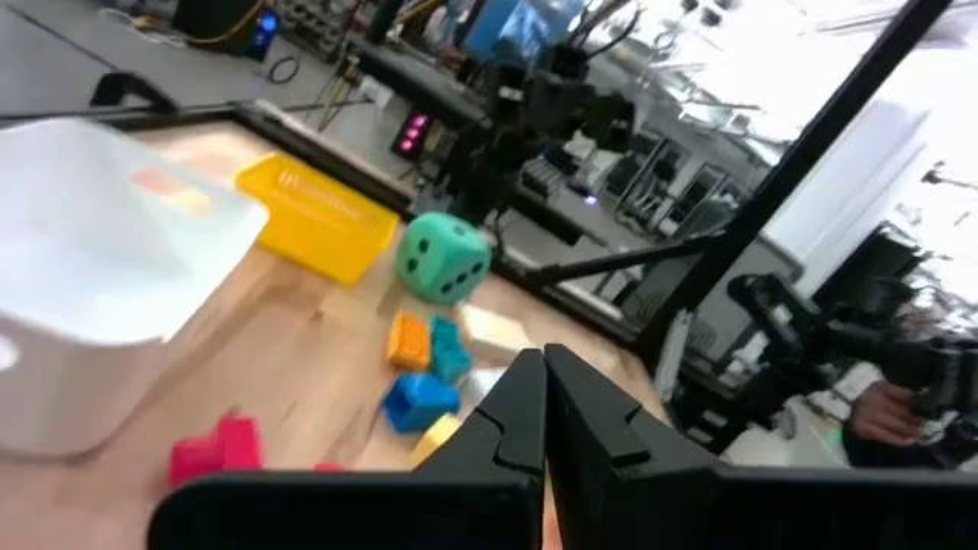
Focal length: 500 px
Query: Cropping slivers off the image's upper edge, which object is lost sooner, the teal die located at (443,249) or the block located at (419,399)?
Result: the teal die
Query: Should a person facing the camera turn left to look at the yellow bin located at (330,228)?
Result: no
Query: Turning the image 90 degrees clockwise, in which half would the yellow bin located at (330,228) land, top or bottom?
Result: top
